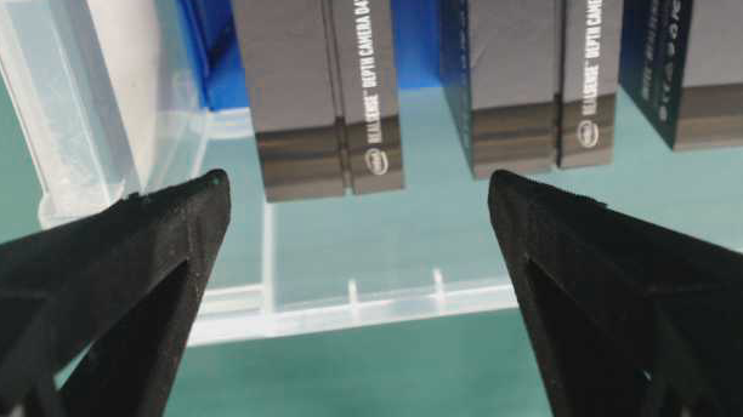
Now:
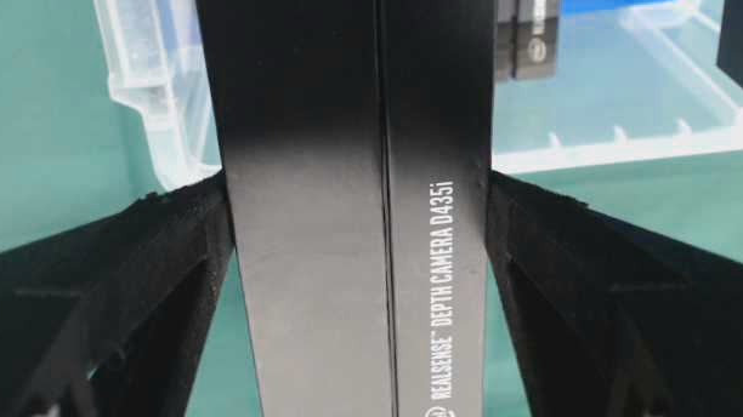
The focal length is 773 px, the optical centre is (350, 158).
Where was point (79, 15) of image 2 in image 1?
hidden
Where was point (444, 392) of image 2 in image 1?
out of view
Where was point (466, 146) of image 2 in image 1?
moved
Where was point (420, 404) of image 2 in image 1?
out of view
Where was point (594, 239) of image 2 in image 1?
on the gripper
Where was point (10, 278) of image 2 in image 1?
on the gripper
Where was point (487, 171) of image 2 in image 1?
moved
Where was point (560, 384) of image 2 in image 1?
on the gripper
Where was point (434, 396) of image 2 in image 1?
out of view
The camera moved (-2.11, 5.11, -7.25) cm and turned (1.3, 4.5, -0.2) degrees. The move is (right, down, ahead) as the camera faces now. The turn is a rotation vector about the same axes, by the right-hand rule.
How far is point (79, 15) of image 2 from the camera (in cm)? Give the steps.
In image 1: hidden, so can't triangulate
Depth by eye ≈ 45.1 cm
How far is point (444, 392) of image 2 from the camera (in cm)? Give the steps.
In image 1: out of view, so can't triangulate
Depth by eye ≈ 17.3 cm
